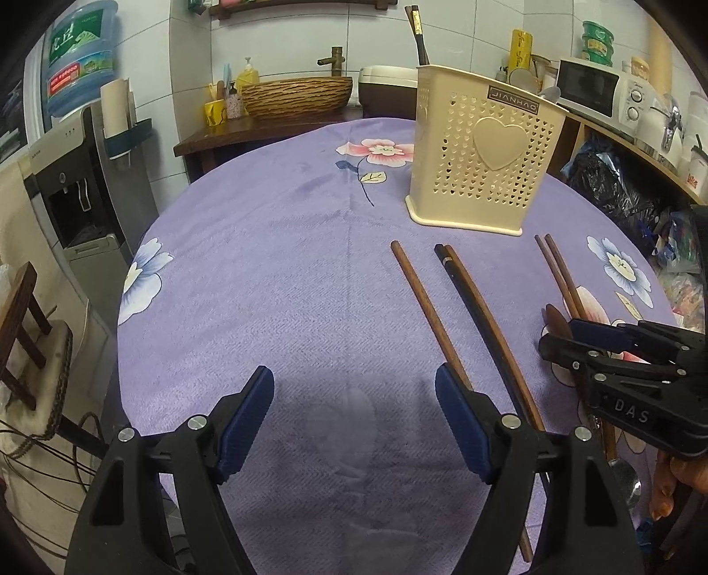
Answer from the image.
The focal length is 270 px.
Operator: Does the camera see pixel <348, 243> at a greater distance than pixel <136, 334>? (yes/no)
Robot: yes
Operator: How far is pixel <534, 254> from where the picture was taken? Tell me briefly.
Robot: Pixel <534, 254> appears at a camera distance of 23.7 cm.
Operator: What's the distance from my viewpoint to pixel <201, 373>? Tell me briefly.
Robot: The depth of pixel <201, 373> is 13.9 cm.
